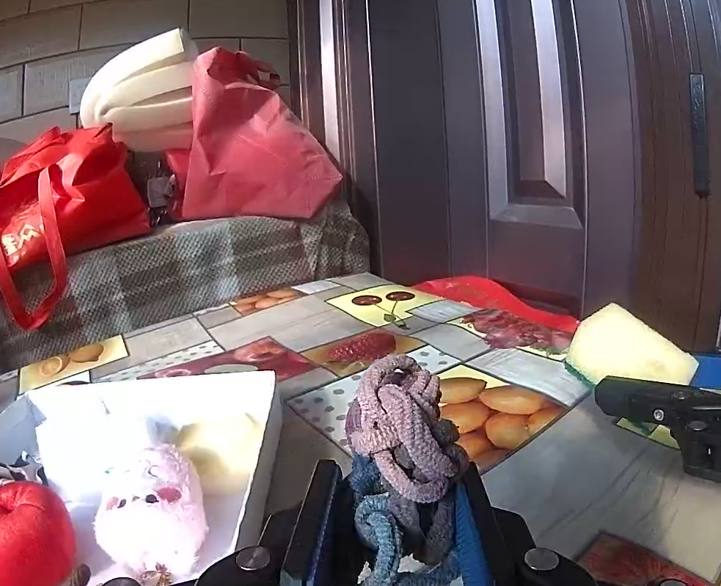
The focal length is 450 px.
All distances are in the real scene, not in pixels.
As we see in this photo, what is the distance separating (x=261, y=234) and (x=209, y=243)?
0.086 meters

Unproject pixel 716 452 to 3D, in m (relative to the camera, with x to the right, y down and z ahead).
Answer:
(0.115, 0.046, 0.106)

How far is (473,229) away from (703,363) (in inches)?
28.77

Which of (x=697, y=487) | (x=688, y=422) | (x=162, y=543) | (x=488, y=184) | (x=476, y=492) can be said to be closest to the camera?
(x=476, y=492)

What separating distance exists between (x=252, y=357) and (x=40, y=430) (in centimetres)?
24.7

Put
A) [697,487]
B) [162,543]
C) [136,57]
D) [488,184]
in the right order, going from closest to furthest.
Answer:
[162,543] → [697,487] → [136,57] → [488,184]

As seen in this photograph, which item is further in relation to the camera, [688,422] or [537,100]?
[537,100]

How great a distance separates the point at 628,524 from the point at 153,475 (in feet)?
0.813

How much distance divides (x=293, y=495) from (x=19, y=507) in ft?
0.523

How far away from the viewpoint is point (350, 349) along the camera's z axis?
44.6 centimetres

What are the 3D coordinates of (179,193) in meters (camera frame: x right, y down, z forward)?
(-0.338, -0.194, 0.791)

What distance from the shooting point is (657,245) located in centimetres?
44.2

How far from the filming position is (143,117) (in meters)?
0.700

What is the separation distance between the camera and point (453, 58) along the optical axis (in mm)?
829

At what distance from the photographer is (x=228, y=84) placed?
2.252 feet

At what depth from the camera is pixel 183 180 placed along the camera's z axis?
2.564 feet

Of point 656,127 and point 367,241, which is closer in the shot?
point 656,127

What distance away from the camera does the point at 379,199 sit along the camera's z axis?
0.841 metres

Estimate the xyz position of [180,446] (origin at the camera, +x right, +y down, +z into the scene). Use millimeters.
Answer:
(-113, 90, 252)

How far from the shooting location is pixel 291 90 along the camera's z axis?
98.5 cm

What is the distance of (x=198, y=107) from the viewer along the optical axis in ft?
2.194

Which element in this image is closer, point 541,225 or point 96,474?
point 96,474

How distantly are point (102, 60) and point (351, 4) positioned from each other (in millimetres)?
566
